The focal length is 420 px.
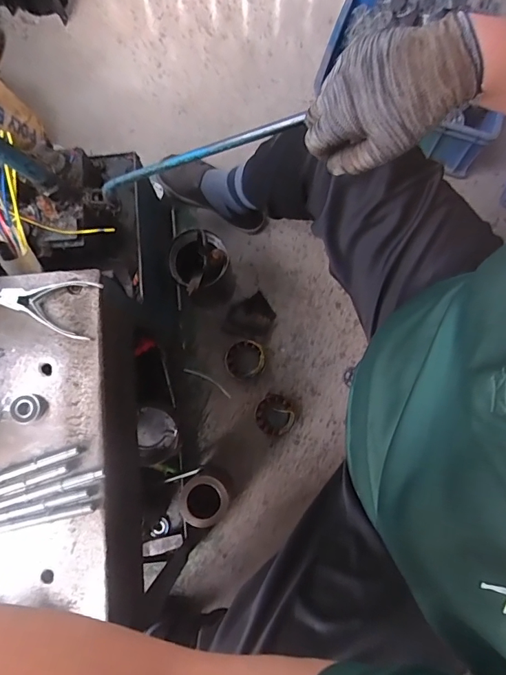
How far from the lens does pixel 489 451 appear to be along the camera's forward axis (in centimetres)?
27.4

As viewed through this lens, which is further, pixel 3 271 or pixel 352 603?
pixel 3 271

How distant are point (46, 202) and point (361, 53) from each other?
48.1cm

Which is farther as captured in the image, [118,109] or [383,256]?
[118,109]

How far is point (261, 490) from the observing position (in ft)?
2.911

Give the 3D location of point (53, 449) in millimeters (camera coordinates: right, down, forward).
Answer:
(-223, 126, 482)

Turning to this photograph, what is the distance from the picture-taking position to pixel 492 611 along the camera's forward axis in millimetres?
211

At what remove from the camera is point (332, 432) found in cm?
90.1

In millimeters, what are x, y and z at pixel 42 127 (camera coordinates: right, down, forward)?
(-481, -480, 989)

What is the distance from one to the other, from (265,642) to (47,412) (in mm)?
338

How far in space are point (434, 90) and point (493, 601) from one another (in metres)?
0.349

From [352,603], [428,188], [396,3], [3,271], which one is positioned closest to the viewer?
[352,603]

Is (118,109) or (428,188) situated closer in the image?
(428,188)

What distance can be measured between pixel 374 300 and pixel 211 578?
65.2 cm

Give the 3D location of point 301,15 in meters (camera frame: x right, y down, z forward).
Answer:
(0.128, -0.834, 1.098)

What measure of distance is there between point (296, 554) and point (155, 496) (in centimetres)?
44.2

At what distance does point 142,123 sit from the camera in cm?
105.4

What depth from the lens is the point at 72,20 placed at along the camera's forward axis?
44.56 inches

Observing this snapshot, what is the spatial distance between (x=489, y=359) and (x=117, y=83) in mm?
1151

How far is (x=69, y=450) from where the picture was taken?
48.0 centimetres

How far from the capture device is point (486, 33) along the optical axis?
318 mm

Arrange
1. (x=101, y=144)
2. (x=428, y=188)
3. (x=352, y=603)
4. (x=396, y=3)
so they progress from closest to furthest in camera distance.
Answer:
(x=352, y=603)
(x=428, y=188)
(x=396, y=3)
(x=101, y=144)

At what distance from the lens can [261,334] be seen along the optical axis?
928 mm
